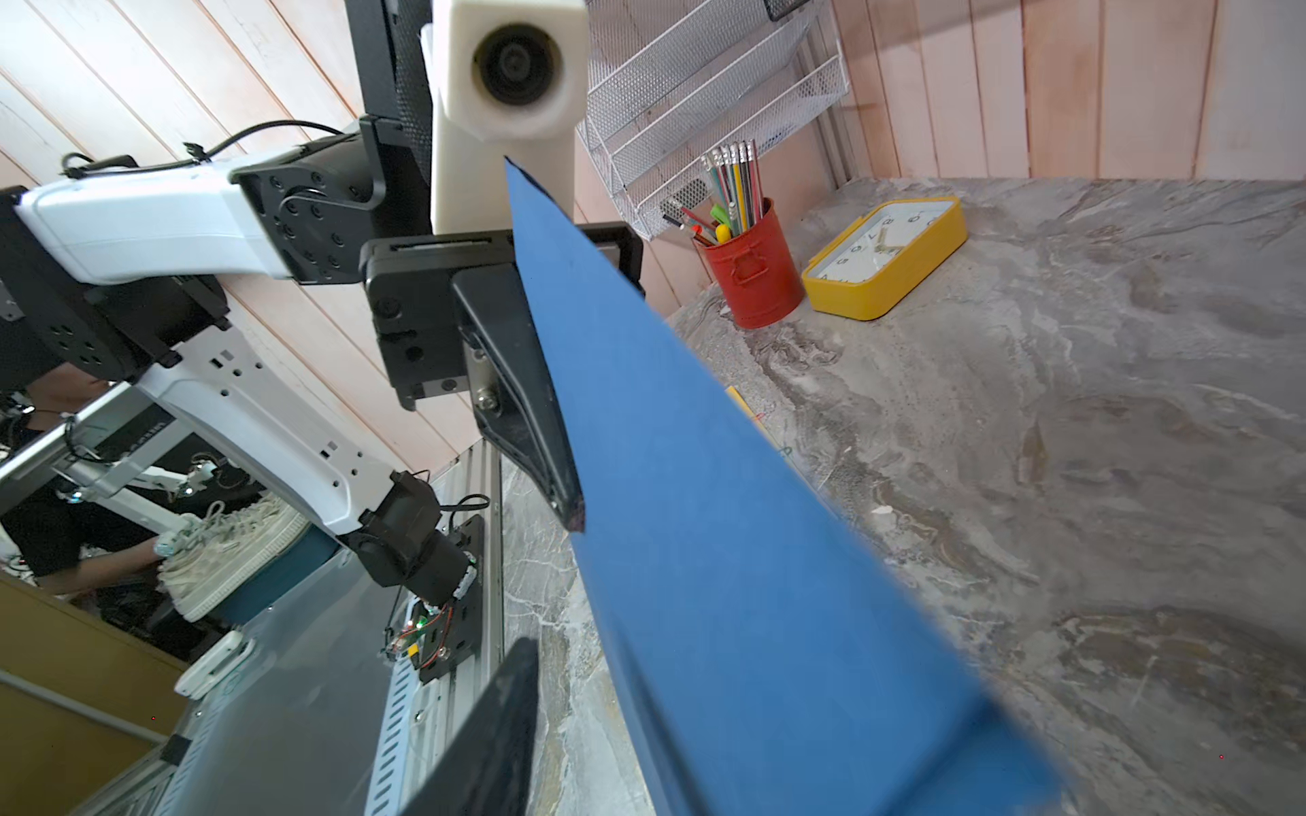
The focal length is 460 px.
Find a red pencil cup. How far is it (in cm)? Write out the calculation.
Location: (755, 273)
Edge pixels: (740, 235), (782, 318)
Apparent size = √((782 − 740)² + (318 − 235)²) = 93 px
Physical size ≈ 11.2 cm
Depth = focal length × physical size ÷ apparent size = 460 × 11.2 ÷ 93 = 55.4 cm
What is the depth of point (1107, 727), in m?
0.20
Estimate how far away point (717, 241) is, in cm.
56.4
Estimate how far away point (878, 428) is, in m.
0.38
